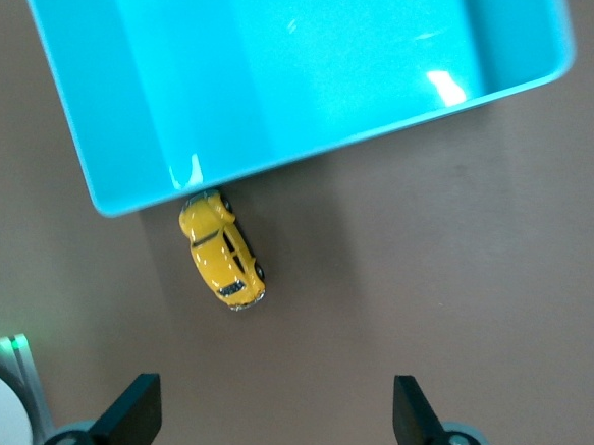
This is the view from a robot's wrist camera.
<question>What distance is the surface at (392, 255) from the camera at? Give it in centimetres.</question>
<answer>34.8</answer>
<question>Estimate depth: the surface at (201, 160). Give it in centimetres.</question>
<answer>37.2</answer>
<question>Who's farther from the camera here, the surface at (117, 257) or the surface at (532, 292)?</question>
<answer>surface at (117, 257)</answer>
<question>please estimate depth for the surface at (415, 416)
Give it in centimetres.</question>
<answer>11.8</answer>
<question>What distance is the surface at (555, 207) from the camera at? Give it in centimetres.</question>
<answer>31.7</answer>
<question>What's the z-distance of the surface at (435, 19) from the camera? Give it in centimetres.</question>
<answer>31.9</answer>
